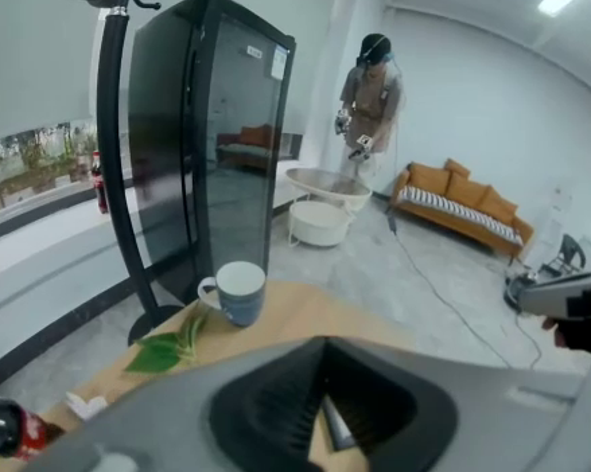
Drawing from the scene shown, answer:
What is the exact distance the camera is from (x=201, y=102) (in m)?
0.39

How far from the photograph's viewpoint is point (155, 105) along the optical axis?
0.42 meters

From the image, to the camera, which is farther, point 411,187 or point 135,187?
point 411,187

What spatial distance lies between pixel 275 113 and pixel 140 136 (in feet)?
1.39

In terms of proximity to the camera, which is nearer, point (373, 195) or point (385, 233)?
point (385, 233)

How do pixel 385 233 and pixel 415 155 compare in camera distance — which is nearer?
pixel 385 233

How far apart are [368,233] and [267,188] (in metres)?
1.15

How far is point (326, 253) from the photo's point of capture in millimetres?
1293

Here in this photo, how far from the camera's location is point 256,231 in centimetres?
78.9

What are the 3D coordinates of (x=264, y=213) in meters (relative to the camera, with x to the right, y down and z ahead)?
(-0.120, -0.089, 0.786)

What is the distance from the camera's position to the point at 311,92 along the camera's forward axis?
154.4 centimetres

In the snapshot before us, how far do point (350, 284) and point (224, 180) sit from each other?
2.735ft

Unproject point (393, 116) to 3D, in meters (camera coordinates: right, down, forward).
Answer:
(0.631, -0.794, 1.130)

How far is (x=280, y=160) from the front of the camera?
5.928 feet

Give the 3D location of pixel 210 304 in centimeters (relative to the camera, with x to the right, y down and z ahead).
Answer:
(-13.7, 10.9, 30.8)

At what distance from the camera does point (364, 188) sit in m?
1.26

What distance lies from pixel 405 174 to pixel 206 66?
2.08 m

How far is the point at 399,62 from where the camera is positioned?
5.765 ft

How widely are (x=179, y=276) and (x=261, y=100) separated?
2.109ft

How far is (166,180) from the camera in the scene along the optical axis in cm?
50.5

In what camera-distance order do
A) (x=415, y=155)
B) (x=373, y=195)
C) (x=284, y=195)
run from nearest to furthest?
1. (x=284, y=195)
2. (x=415, y=155)
3. (x=373, y=195)

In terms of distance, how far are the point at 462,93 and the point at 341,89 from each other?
1497 mm

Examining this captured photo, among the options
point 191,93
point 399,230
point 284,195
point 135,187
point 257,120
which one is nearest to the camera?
point 191,93
